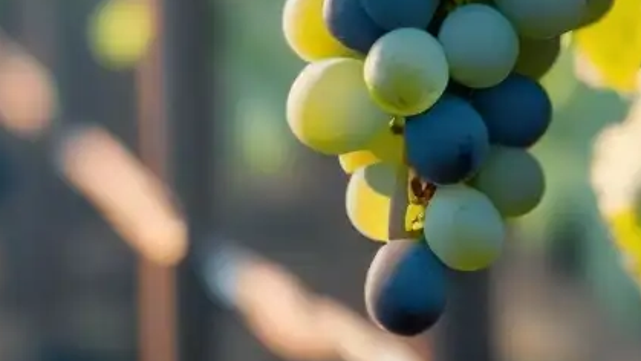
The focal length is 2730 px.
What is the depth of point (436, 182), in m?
0.549
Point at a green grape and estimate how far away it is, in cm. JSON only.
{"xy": [334, 107], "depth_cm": 56.1}
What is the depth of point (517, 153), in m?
0.562
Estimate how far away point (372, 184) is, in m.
0.574
